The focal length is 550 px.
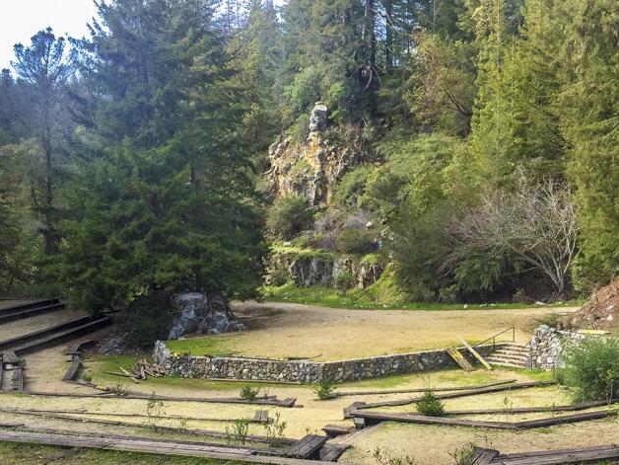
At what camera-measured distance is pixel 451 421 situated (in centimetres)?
747

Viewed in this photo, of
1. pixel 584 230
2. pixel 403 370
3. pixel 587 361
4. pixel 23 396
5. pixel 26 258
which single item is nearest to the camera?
pixel 587 361

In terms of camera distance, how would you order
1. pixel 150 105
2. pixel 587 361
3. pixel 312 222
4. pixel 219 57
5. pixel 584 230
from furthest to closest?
1. pixel 312 222
2. pixel 219 57
3. pixel 150 105
4. pixel 584 230
5. pixel 587 361

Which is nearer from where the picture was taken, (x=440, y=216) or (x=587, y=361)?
(x=587, y=361)

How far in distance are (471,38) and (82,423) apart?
138 ft

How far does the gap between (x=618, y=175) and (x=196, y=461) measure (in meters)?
15.8

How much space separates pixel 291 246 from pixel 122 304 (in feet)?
62.9

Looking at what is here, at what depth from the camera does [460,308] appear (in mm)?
24339

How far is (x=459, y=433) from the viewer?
7.10m

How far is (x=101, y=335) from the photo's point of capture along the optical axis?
2307cm

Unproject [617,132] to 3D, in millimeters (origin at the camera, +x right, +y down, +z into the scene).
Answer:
(9280, -3002, 16847)

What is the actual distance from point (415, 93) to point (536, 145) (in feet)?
45.9

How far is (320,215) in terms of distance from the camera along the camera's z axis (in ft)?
141

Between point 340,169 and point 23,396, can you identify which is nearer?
point 23,396

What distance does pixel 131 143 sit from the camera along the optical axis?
23.0 m

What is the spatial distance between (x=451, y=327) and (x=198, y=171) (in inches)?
553

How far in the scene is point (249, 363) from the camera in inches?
611

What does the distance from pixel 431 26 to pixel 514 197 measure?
82.8 ft

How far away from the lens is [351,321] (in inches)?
860

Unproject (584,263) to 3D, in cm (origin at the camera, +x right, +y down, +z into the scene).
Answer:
(994, 111, 2023)

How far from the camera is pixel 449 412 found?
8620mm

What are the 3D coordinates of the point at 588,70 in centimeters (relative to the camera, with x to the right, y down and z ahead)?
(918, -532, 1836)

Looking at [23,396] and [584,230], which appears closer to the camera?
[23,396]
